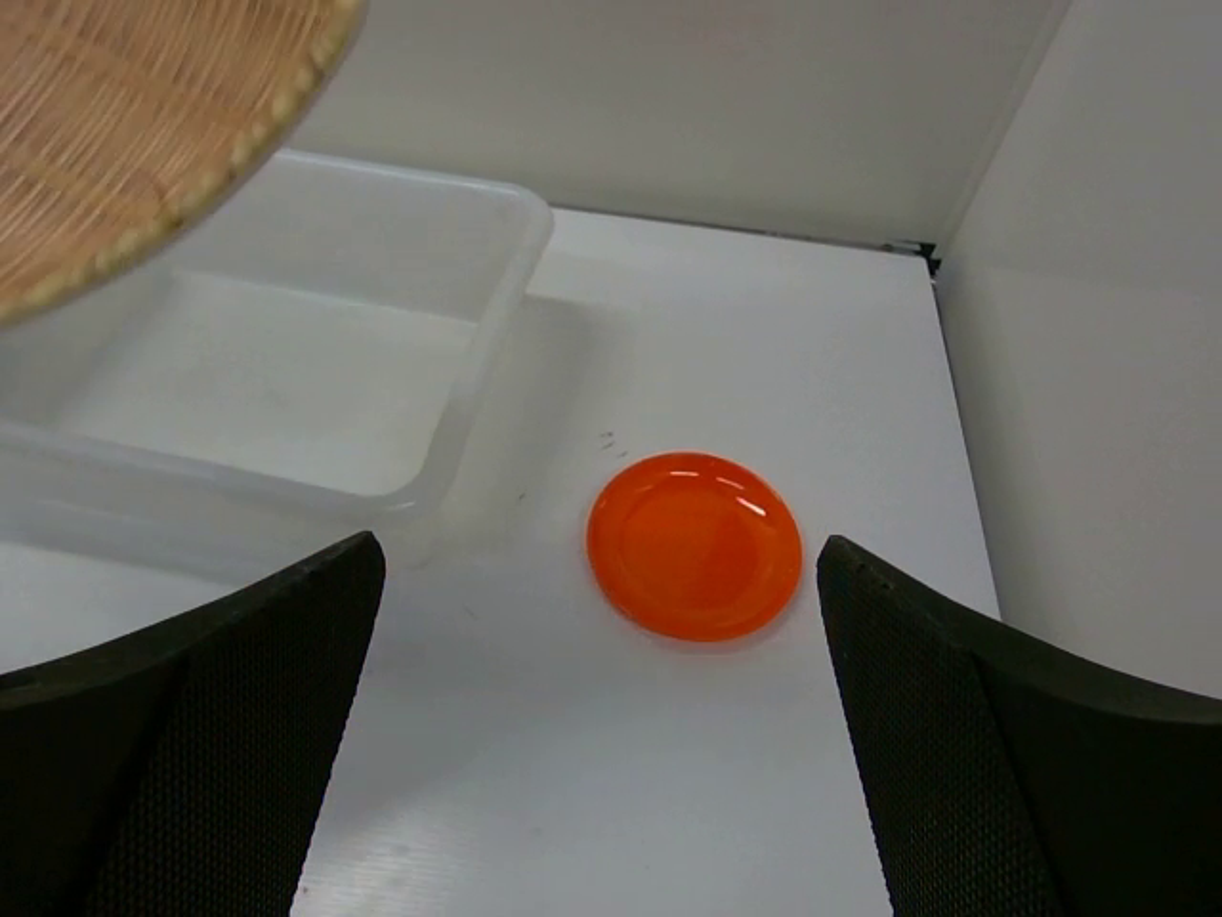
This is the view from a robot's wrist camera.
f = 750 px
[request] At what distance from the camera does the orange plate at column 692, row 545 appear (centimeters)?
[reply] 53.6 centimeters
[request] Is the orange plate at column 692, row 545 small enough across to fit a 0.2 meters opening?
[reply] yes
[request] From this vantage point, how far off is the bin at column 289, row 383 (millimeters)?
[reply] 598 millimeters
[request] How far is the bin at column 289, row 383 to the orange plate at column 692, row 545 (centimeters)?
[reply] 34.6 centimeters
